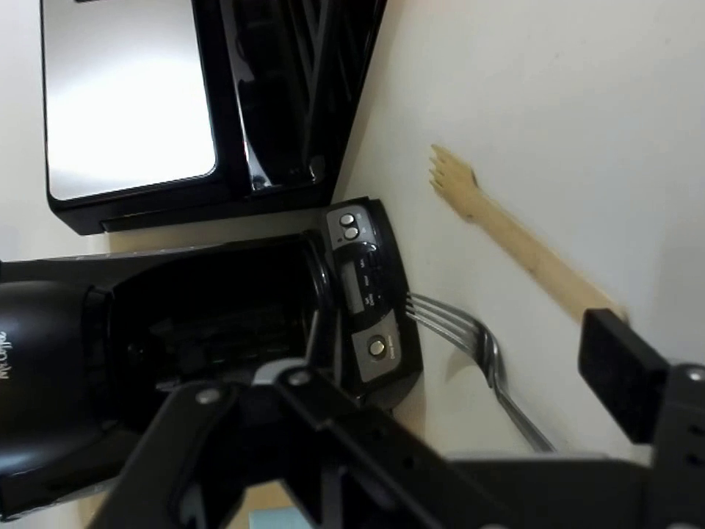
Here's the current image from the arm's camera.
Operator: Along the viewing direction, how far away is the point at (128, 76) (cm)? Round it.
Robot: 59
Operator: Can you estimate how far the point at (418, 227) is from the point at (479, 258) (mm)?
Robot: 88
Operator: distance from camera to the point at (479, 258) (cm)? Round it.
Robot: 27
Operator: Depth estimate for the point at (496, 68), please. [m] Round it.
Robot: 0.23
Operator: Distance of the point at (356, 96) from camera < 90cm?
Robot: yes
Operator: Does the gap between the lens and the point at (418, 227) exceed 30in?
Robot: no
